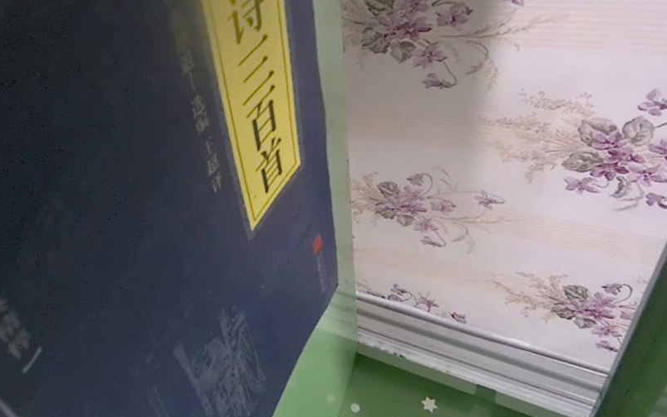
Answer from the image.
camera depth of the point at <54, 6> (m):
0.080
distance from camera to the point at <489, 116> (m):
0.502
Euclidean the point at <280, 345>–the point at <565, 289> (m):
0.507
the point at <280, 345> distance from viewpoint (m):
0.205
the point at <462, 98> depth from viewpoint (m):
0.494
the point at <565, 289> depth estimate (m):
0.645
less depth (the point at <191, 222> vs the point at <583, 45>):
point at <191, 222>
